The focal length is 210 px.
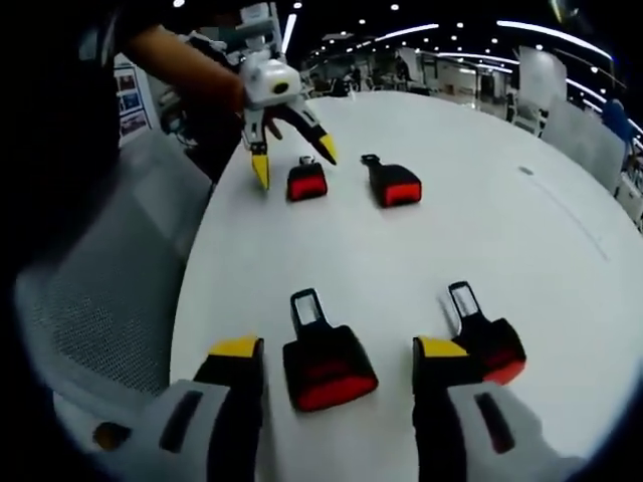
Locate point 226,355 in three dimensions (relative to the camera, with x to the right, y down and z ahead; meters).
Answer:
(-0.049, 0.053, 0.084)

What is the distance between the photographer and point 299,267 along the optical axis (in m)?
0.193

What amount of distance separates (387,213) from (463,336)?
0.157 m

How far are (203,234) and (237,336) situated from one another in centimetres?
17.4

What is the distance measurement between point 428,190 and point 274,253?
0.208 meters

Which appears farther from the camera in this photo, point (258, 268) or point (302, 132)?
point (302, 132)

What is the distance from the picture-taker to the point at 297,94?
251mm

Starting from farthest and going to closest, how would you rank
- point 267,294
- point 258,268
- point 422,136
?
point 422,136
point 258,268
point 267,294

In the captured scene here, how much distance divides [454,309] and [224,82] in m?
0.423

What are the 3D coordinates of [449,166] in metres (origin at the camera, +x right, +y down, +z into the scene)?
(0.204, -0.134, 0.298)

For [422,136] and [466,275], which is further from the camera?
[422,136]

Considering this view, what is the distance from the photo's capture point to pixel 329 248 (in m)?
0.204

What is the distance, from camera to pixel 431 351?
0.078 meters

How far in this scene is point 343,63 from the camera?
13.608ft

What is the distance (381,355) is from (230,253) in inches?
7.34

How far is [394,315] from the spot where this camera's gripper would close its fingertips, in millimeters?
50

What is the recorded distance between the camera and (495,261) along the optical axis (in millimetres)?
159

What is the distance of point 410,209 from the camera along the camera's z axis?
229 millimetres

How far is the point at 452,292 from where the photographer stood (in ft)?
0.475

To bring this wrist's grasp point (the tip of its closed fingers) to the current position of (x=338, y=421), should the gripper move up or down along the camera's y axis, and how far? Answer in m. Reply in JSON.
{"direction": "down", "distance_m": 0.048}

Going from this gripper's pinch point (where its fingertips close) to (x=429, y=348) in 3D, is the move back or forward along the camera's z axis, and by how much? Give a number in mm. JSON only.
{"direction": "back", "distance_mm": 45}

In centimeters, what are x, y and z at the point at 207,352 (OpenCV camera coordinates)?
(-10.2, 9.0, 14.0)

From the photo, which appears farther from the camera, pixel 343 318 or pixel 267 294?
pixel 267 294

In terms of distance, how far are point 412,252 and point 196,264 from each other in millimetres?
239

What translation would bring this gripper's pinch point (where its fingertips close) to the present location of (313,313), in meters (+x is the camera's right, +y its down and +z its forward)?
(-0.015, -0.010, 0.029)

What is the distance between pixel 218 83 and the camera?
0.766ft

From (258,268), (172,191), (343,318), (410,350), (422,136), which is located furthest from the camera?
(422,136)
